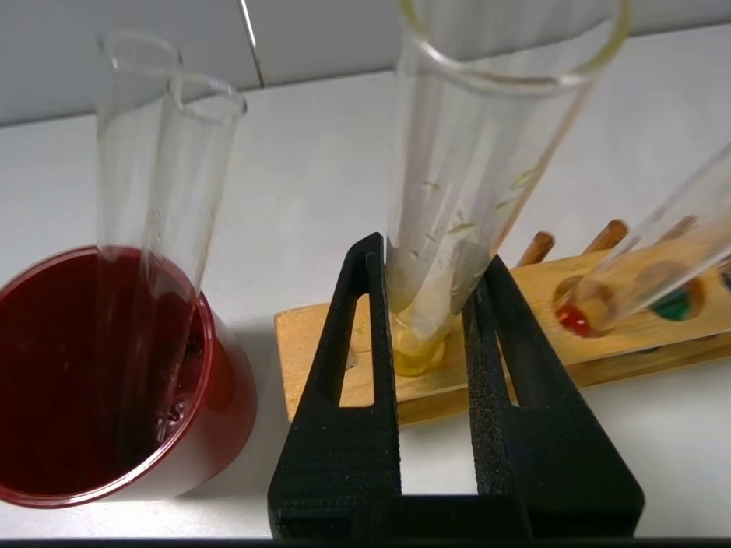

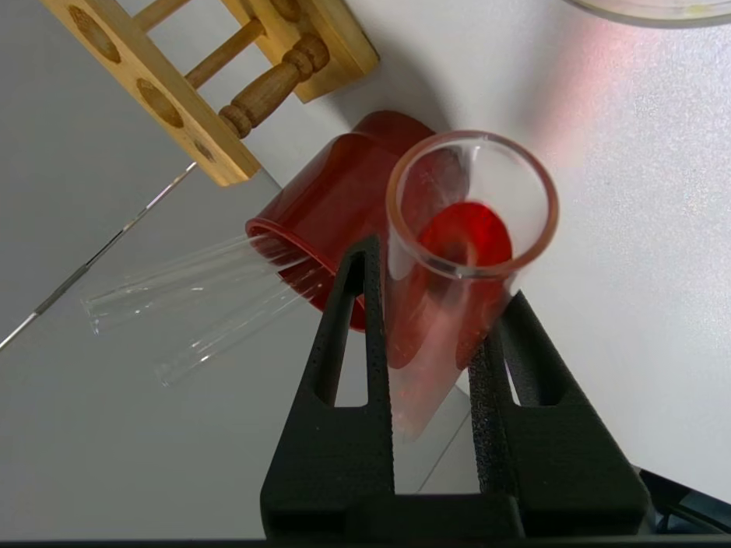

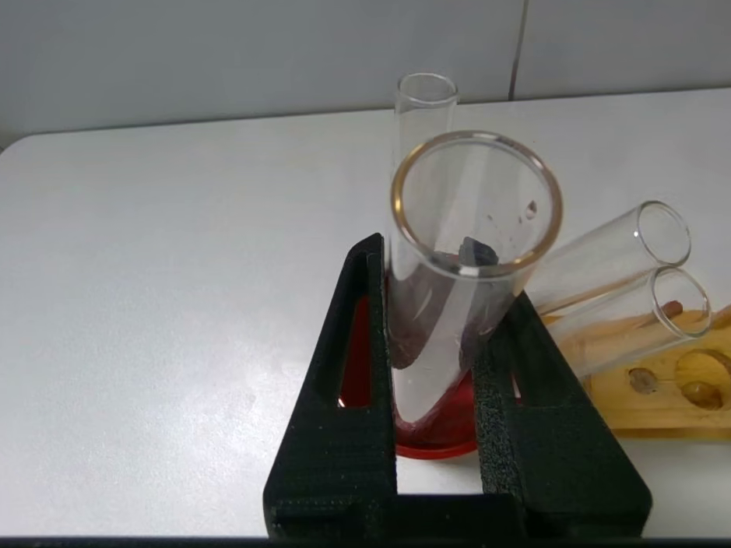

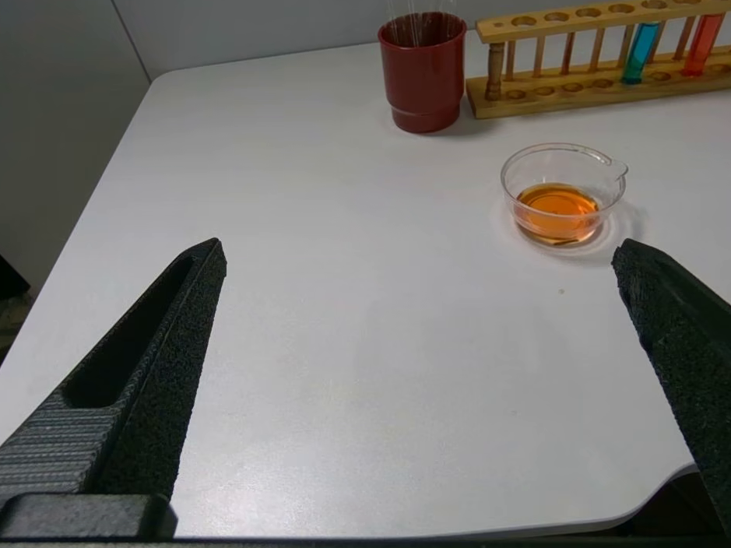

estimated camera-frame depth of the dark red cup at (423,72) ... 453 mm
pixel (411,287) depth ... 366 mm
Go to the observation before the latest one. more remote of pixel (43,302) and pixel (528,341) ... pixel (43,302)
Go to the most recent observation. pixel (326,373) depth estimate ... 329 mm
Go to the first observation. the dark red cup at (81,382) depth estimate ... 198 mm
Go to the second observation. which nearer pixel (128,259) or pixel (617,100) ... pixel (617,100)
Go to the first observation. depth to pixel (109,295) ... 178 mm
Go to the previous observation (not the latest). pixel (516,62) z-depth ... 308 mm
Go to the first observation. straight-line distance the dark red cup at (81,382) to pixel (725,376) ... 290 mm
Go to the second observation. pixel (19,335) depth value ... 353 mm
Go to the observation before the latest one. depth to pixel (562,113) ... 327 mm
